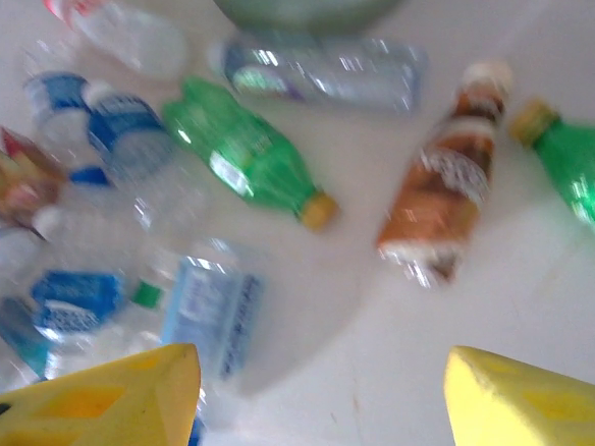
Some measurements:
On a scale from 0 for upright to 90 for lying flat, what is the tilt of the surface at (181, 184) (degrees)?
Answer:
Approximately 5°.
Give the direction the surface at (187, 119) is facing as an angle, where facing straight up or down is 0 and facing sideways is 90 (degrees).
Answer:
Approximately 20°.
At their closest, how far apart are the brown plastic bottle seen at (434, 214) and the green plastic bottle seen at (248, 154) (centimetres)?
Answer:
Approximately 5 cm.
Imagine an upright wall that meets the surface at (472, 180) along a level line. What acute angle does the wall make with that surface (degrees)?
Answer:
Approximately 49°.
